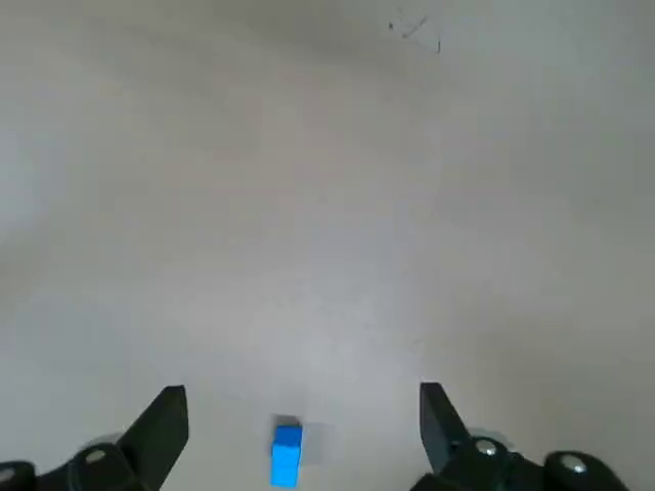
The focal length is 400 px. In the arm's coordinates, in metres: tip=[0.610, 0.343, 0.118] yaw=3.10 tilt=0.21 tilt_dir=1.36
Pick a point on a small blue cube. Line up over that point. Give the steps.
Small blue cube: pixel (285, 462)
Spot straight below the gripper: (322, 275)
Error right in the picture ≈ -0.028 m
Error up in the picture ≈ -0.140 m
Picture right, in the arm's axes = (cos(yaw), sin(yaw)) = (cos(3.10), sin(3.10)) = (-0.999, 0.042)
Picture up, in the arm's axes = (-sin(yaw), cos(yaw)) = (-0.042, -0.999)
Move = error right × picture right + error up × picture up = -0.028 × (-0.999, 0.042) + (-0.140) × (-0.042, -0.999) = (0.034, 0.139) m
New position = tip + move = (0.610, 0.343) + (0.034, 0.139) = (0.644, 0.482) m
Distance to move = √(0.034² + 0.139²) = 0.143 m
Lined up to begin with (within 0.02 m)? 0.143 ≥ 0.02, so no
